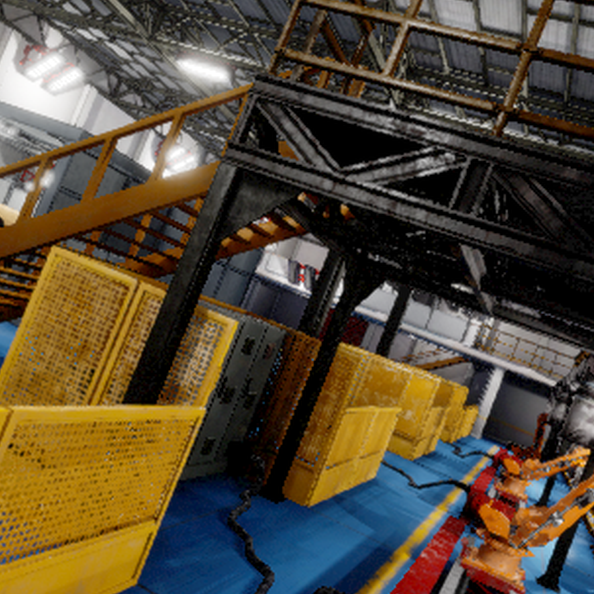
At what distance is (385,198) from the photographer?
4663mm

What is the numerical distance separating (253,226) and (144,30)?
1188 cm

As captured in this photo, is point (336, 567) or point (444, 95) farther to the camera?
point (336, 567)

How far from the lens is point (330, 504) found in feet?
30.7

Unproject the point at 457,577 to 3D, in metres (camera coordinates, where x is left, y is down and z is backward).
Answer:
(-1.84, 3.17, -6.83)

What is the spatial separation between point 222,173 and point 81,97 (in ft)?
79.0

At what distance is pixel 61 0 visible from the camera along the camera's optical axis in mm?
19666

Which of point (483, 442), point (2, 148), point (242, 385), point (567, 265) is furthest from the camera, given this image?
point (483, 442)

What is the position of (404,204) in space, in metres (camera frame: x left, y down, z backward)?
(-0.82, -0.68, -4.60)

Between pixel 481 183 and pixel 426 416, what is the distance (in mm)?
12627

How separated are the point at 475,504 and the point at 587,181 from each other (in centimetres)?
470

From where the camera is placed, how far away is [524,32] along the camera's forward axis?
1174cm

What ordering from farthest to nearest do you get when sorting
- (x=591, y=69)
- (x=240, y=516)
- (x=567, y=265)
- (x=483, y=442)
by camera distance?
1. (x=483, y=442)
2. (x=240, y=516)
3. (x=591, y=69)
4. (x=567, y=265)

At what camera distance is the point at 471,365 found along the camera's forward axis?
42.6 m

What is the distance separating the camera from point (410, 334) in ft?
118

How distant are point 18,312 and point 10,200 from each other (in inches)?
562

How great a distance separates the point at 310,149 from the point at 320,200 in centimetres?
210

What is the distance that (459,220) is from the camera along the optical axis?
4.43 metres

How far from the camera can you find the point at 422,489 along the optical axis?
512 inches

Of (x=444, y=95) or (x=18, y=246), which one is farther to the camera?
(x=18, y=246)

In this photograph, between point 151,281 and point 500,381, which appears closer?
point 151,281

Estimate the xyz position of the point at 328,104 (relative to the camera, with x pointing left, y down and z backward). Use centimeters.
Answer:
(-28, -150, -497)

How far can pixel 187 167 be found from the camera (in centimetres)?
3422
